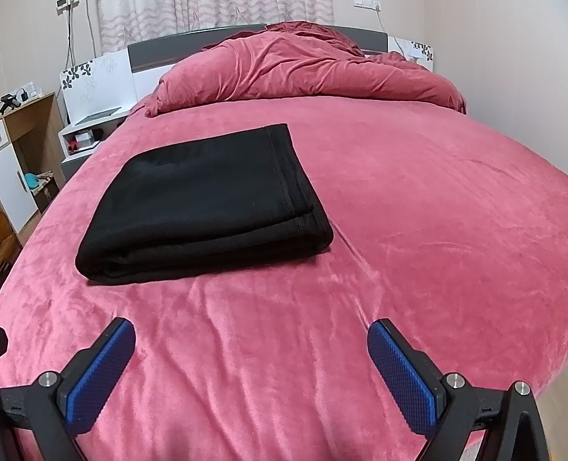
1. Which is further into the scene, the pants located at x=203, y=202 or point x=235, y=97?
Point x=235, y=97
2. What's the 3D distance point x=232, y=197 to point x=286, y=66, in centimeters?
103.8 cm
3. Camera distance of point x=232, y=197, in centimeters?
31.0 cm
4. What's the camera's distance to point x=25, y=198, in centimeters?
117.5 cm
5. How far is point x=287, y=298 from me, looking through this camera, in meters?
0.293 m
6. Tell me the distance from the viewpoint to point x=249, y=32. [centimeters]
142.4 cm
